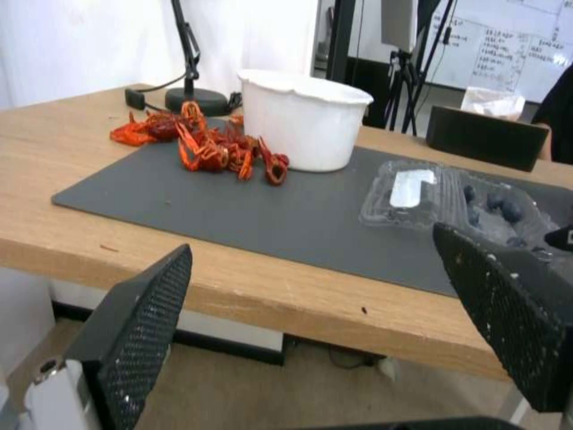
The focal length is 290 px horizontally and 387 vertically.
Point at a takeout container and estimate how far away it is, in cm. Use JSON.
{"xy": [307, 118], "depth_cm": 40.8}
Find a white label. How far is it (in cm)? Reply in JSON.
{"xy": [406, 190], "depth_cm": 36.9}
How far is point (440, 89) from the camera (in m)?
2.44
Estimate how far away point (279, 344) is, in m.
1.14
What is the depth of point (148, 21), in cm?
79.9
